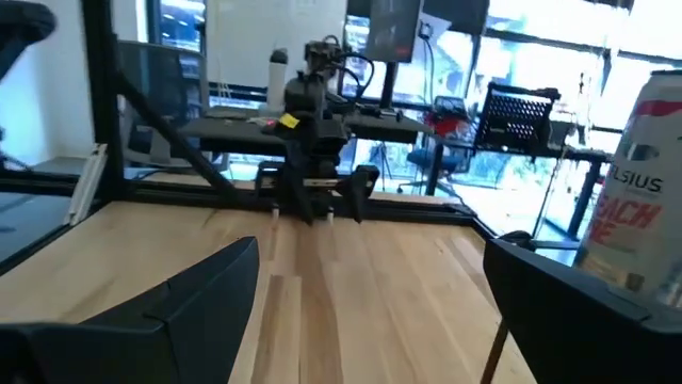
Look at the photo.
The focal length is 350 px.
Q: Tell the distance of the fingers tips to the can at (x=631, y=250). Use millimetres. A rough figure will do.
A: 176
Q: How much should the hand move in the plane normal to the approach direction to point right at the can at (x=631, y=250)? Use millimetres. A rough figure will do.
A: right by 152 / down by 44
